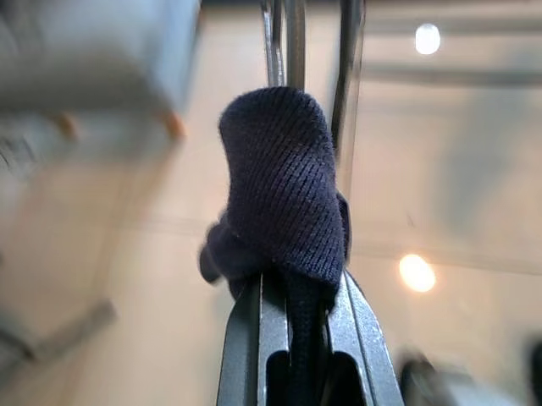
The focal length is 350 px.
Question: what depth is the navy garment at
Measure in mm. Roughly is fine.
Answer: ~77 mm.

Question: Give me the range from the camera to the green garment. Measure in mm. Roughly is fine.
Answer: Green garment not found.

